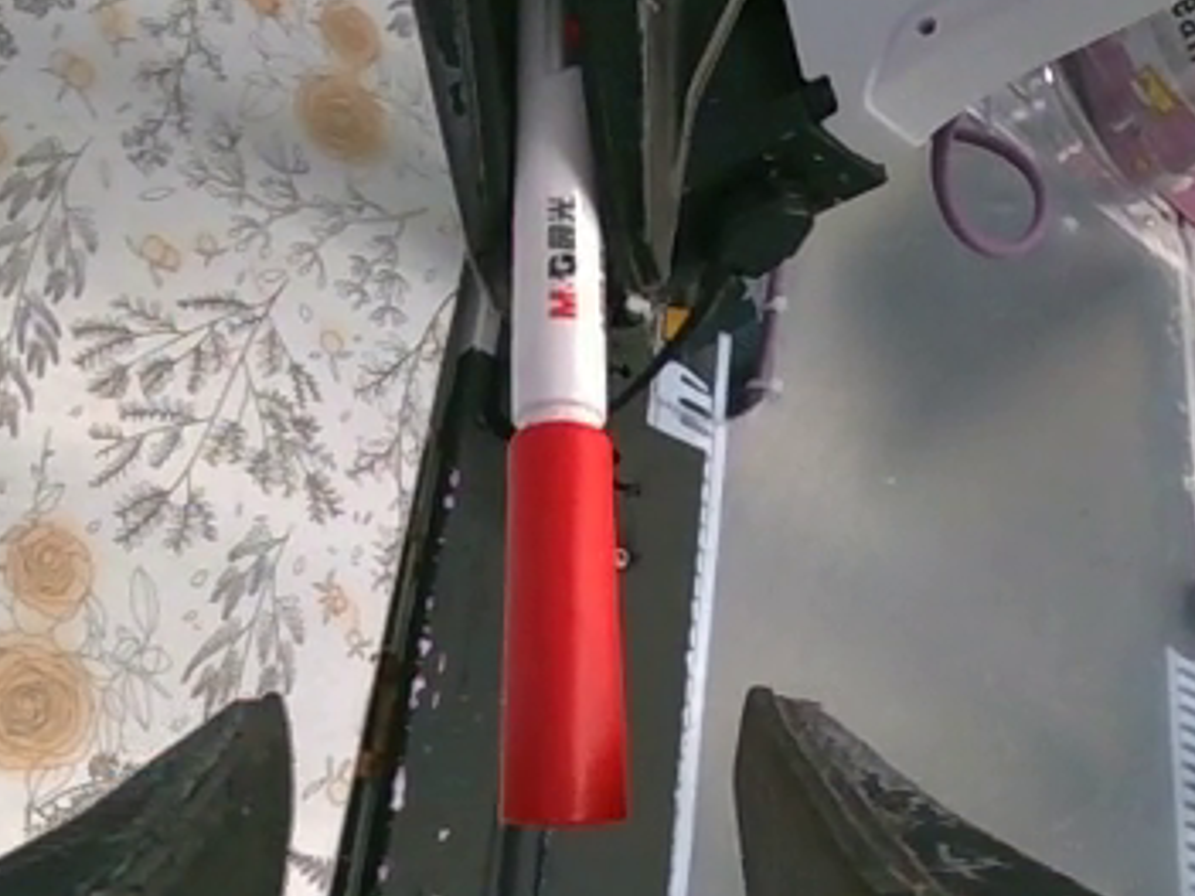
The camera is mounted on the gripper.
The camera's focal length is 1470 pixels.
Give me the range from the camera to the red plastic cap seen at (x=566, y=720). Approx. 14.1 centimetres
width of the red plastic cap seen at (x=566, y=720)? Approx. 1.1 centimetres
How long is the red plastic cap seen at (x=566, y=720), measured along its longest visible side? Approx. 4.1 centimetres
